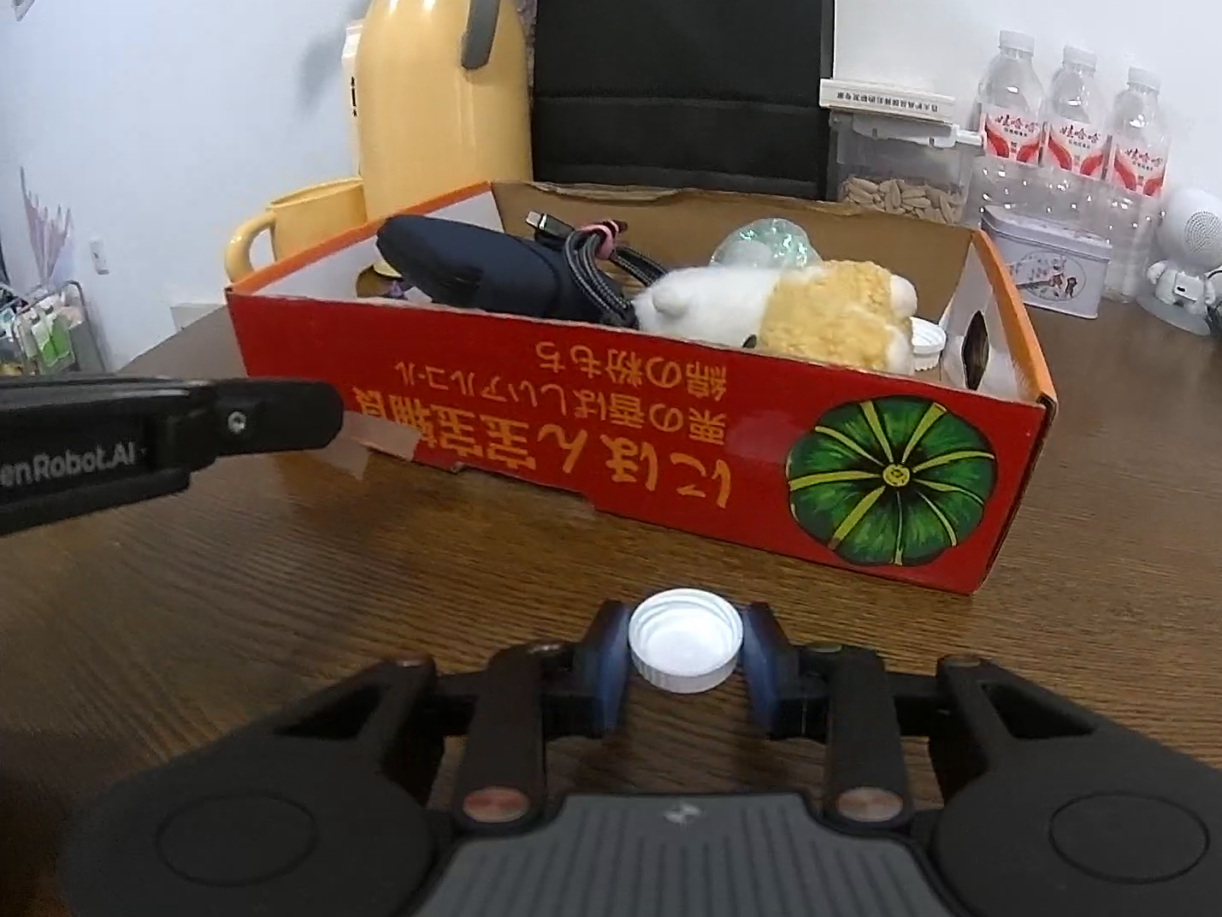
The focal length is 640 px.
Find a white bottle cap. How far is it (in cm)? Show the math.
Position in the image: (685, 638)
Opposite edges: (685, 588), (685, 694)
Apparent size = 694 - 588 = 106 px
True size ≈ 2.7 cm
Distance from the camera = focal length × true size / apparent size = 640 × 2.7 / 106 = 16.3 cm
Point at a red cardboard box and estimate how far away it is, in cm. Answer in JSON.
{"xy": [599, 433], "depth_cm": 19.6}
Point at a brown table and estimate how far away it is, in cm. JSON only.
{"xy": [1155, 535], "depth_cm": 21.0}
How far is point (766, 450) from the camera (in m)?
0.18
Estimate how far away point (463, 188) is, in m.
0.38
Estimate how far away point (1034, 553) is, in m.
0.20
